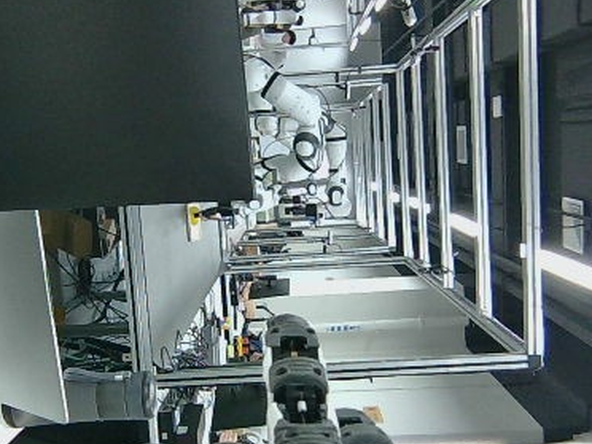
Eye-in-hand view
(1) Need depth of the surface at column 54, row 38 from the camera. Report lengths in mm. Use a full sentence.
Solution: The surface at column 54, row 38 sits 641 millimetres from the camera.
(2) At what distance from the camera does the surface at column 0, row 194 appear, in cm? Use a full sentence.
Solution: The surface at column 0, row 194 lies at roughly 72 centimetres from the camera.
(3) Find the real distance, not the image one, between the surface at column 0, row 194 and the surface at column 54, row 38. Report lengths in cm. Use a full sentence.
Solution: The surface at column 0, row 194 and the surface at column 54, row 38 sit about 17 centimetres from each other.
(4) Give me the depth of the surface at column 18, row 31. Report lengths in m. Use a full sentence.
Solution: Relative to the camera, the surface at column 18, row 31 sits at a depth of 0.64 metres.
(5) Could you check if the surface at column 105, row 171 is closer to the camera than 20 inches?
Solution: nope
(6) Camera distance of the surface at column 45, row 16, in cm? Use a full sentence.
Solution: The depth of the surface at column 45, row 16 is 63 centimetres.
